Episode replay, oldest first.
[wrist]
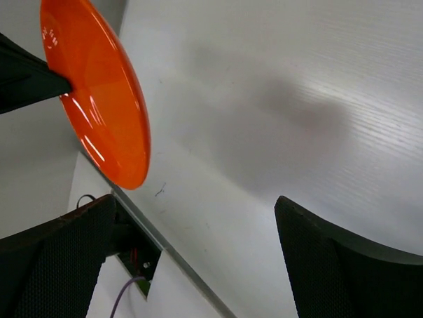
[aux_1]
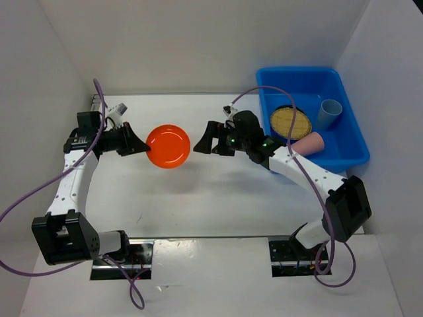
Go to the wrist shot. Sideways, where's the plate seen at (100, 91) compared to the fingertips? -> left by 3.3 in
